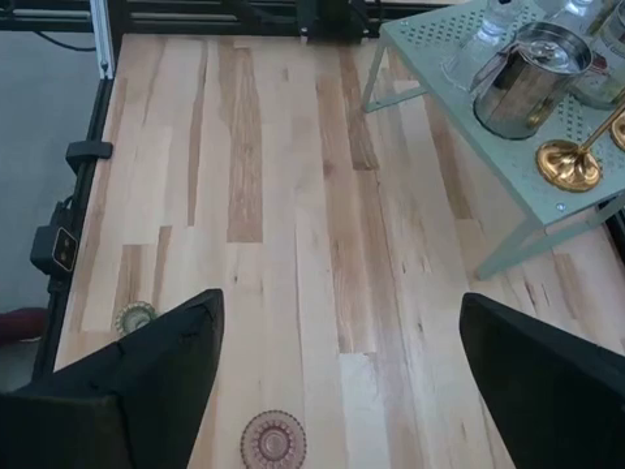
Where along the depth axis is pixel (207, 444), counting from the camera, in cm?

43 cm.

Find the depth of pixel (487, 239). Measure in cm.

58 cm.

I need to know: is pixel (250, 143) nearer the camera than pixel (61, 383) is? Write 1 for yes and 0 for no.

0

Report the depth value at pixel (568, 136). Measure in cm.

48 cm.

